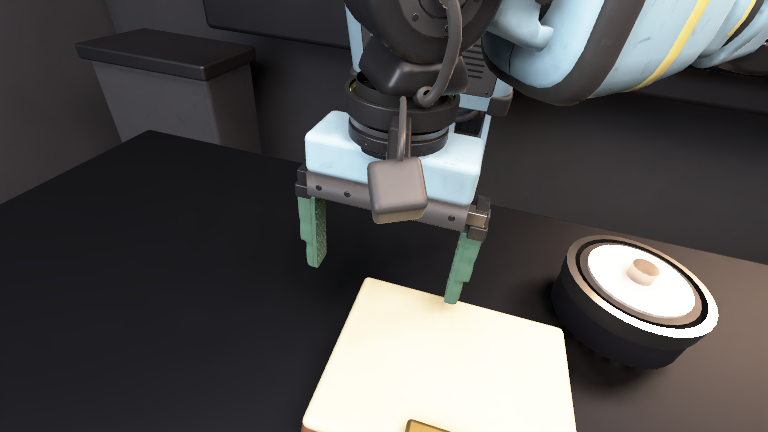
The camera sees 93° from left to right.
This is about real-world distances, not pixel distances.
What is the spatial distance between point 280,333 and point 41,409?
181mm

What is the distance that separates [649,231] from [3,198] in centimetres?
257.4

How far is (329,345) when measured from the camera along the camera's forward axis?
13.62 inches

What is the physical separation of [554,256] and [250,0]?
1209 millimetres

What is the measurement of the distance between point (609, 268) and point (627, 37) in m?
0.267

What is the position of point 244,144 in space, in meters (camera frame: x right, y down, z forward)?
(-0.545, -0.279, 1.441)

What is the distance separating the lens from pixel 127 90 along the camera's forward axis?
1267 millimetres

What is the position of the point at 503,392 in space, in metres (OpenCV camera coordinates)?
(0.084, 0.125, 0.260)

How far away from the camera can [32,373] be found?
0.996 feet

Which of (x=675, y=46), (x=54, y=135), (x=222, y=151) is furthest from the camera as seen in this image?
(x=54, y=135)

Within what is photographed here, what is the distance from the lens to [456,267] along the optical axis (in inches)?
10.91

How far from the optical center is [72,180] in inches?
20.42

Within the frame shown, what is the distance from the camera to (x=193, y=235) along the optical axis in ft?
1.475

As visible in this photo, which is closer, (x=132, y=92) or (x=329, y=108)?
(x=132, y=92)

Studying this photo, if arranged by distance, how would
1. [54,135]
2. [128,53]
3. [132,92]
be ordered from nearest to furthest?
[128,53], [132,92], [54,135]

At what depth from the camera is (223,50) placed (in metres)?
1.260

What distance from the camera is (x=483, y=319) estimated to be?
310mm

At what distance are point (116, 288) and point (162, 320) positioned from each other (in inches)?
2.83

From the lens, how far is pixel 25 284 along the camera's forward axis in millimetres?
373

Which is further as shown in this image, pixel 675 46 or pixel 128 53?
pixel 128 53

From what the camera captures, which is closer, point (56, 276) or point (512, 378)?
point (512, 378)

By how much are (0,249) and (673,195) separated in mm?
1857

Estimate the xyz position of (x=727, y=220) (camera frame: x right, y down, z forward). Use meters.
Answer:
(1.330, 0.017, 1.430)
